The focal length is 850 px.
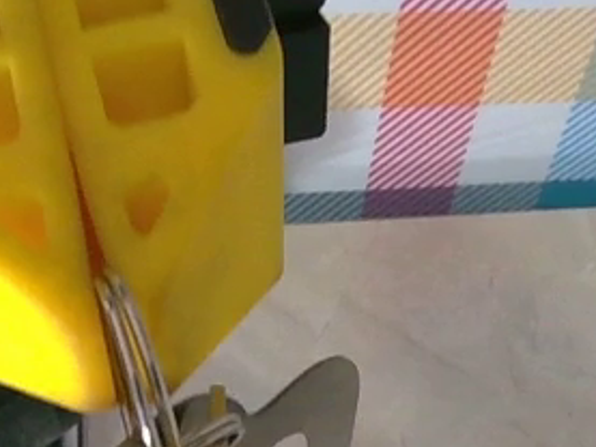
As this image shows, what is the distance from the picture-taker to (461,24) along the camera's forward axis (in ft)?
2.35

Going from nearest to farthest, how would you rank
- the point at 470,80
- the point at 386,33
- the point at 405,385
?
1. the point at 405,385
2. the point at 386,33
3. the point at 470,80

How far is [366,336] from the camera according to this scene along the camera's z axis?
2.116 feet

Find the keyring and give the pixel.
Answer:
[134,364]

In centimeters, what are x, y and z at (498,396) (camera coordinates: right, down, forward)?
(14.2, 12.4, 61.1)

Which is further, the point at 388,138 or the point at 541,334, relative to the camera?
the point at 388,138

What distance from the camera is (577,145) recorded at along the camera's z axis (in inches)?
32.54

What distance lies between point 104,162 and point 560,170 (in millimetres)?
806

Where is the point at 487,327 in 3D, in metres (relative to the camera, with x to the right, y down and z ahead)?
(0.144, 0.081, 0.664)

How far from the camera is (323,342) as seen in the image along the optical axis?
24.99 inches

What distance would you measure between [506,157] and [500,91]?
7.7 cm

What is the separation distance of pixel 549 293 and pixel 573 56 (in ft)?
0.68

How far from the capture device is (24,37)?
8.9cm

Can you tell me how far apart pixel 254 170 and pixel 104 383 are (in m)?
0.03

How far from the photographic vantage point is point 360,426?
1.894 feet

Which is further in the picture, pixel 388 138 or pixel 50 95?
pixel 388 138

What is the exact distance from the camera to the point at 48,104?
3.37 inches

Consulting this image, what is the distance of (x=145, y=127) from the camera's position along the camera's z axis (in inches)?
3.40
